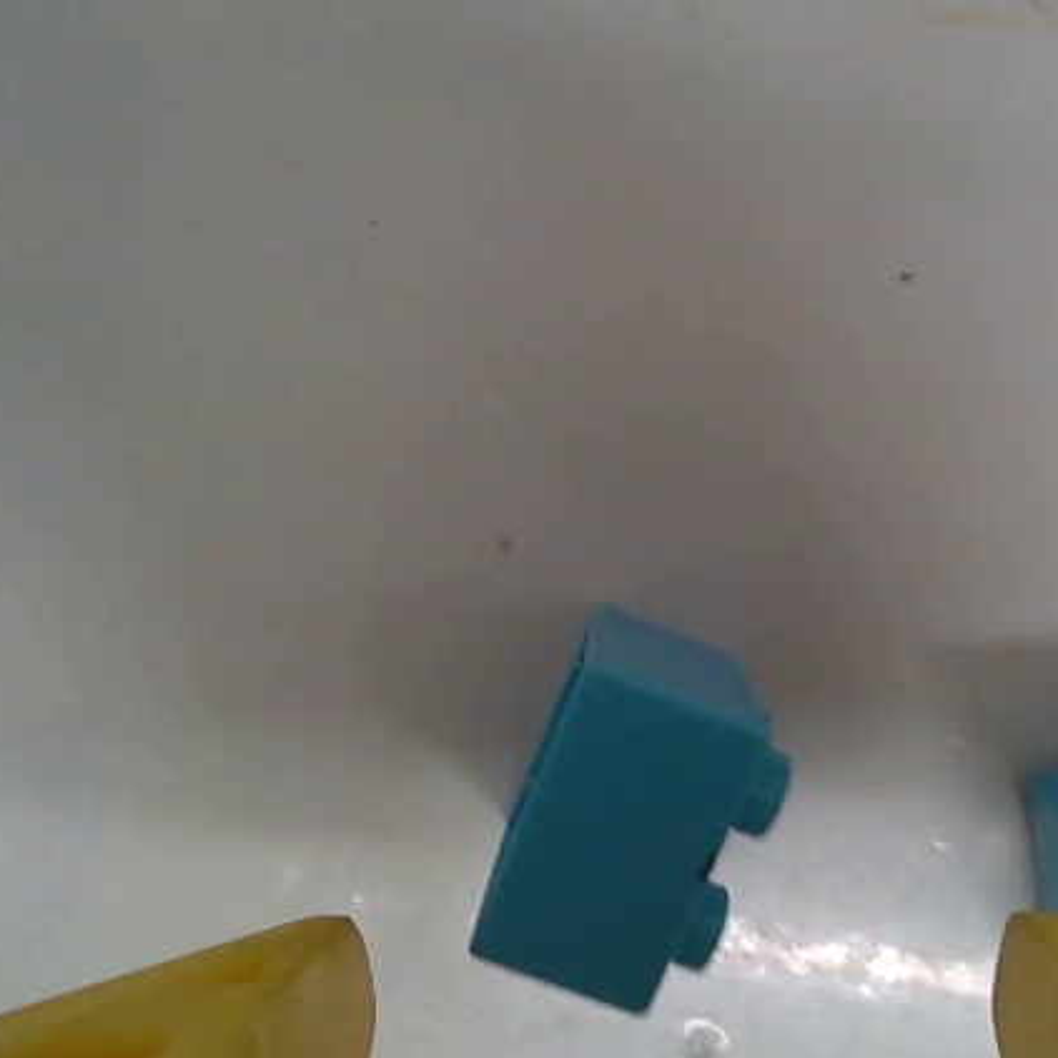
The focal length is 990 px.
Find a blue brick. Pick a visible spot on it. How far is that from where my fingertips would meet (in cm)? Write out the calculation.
Where the fingertips would meet: pixel (682, 967), depth: about 9.4 cm
Blue brick: pixel (628, 813), depth: about 9.2 cm
Forward = object depth - fingertip depth = 9.2 - 9.4 = -0.2 cm
Right of the fingertips: about -0.5 cm
Down from the fingertips: about -1.5 cm
Total distance = sqrt(forward^2 + right^2 + down^2) = sqrt((-0.2)^2 + (-0.5)^2 + (-1.5)^2) = 1.6 cm
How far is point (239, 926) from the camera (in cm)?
12.7
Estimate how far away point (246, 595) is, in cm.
11.9
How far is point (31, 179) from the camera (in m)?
0.111
